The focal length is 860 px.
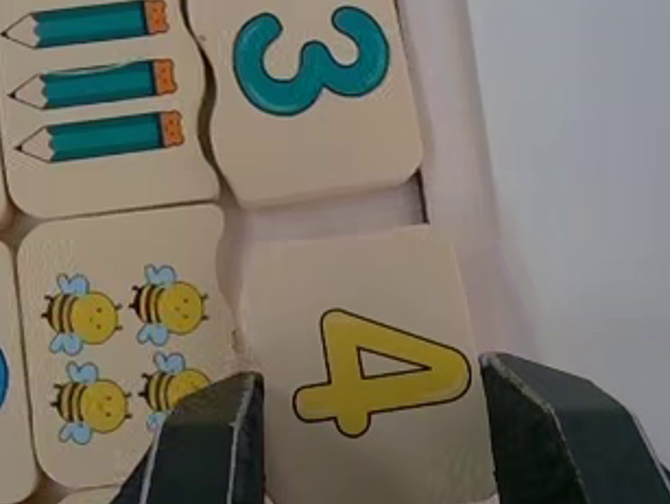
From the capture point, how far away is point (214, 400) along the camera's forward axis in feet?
0.292

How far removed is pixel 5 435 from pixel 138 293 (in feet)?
0.082

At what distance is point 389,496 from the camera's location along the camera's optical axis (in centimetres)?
9.5

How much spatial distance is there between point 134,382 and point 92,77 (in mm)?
40

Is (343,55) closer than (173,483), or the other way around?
(173,483)

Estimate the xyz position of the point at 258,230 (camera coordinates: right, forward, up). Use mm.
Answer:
(-10, 113, 3)

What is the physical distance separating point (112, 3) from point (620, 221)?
0.246ft

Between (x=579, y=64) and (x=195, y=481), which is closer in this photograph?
(x=195, y=481)

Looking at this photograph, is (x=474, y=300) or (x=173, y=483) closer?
(x=173, y=483)

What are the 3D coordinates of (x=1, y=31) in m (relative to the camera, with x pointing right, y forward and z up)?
(-0.044, 0.113, 0.029)

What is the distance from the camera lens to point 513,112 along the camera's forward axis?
4.75 inches

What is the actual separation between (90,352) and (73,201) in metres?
0.020

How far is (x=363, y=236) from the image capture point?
0.105 m

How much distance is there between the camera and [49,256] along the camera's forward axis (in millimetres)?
109

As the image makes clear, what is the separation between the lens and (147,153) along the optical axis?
112mm

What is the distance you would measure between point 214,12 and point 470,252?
0.047m

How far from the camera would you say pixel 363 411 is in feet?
0.319

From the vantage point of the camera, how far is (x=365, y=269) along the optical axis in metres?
0.104

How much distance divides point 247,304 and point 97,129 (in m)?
0.032

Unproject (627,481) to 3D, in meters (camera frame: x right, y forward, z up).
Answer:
(0.024, 0.071, -0.019)

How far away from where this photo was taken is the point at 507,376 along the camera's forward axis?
0.093m
